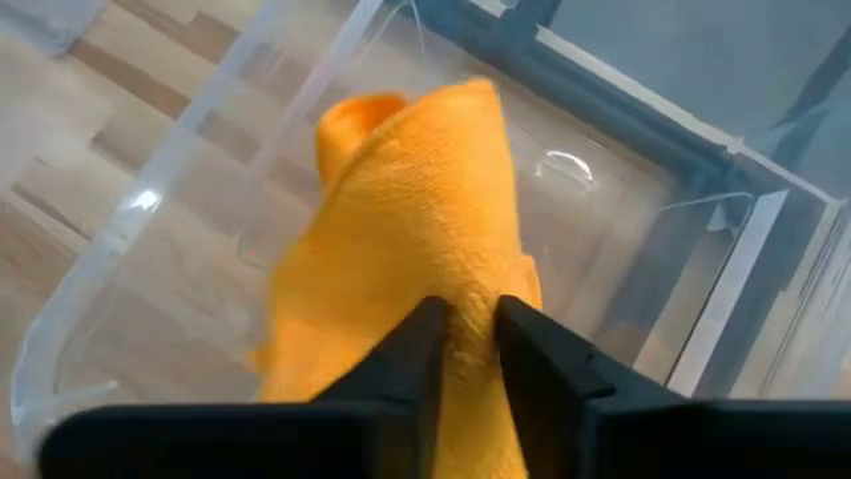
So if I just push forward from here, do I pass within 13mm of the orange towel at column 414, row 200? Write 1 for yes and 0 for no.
0
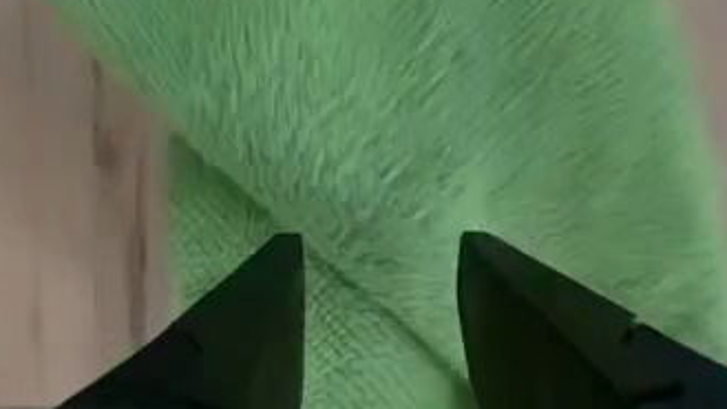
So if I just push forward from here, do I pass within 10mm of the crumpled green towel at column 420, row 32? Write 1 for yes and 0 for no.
0
